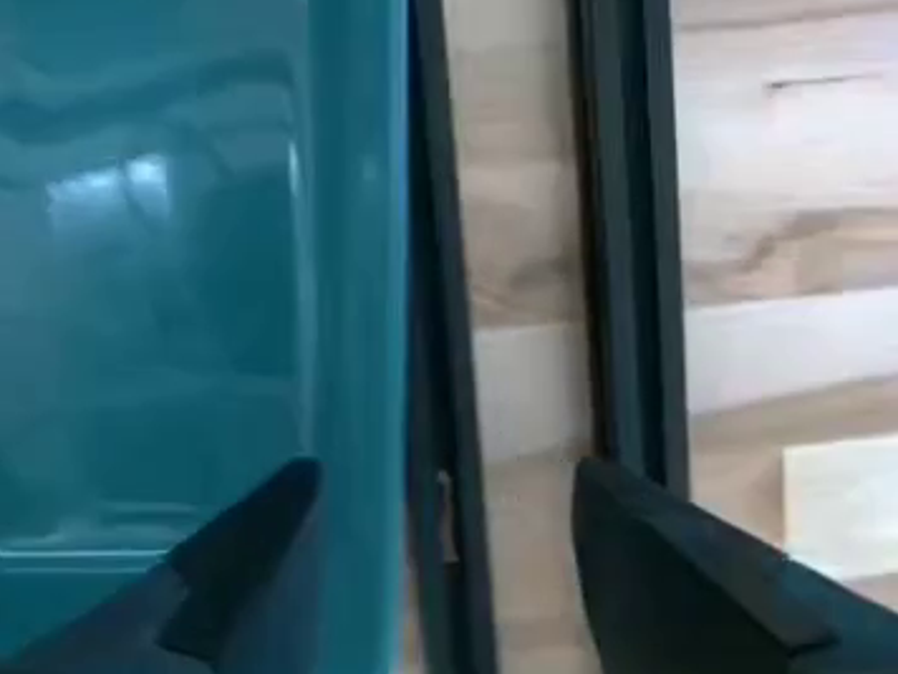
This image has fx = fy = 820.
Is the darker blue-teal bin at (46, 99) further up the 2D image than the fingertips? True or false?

True.

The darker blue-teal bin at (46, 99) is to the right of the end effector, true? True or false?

false

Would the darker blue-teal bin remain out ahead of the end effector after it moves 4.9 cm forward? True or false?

true

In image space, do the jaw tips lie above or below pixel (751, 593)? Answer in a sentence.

The jaw tips appear above pixel (751, 593) in the image.

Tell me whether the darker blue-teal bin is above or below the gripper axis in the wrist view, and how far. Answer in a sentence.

Move 4.5 cm up.

